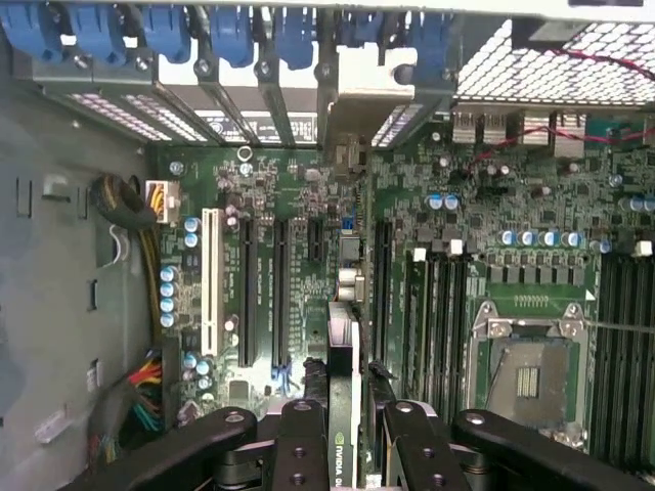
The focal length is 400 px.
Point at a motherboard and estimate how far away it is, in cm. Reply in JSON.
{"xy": [474, 248], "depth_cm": 23.1}
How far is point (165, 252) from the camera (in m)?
0.24
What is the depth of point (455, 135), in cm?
22.9
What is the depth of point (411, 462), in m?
0.08
